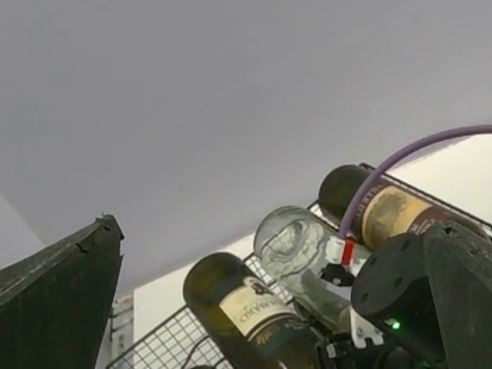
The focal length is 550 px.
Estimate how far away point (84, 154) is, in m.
0.75
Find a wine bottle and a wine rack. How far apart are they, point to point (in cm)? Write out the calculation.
Wine bottle: pixel (269, 344), depth ≈ 47.1 cm
Wine rack: pixel (178, 344), depth ≈ 74.7 cm
Difference in the image plane ≈ 16.7 cm
Depth difference = 74.7 − 47.1 = 27.6 cm
Total distance = √(difference in the image plane² + depth difference²) = √(16.7² + 27.6²) = 32.3 cm
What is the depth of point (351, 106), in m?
0.81
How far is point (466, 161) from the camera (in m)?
0.84
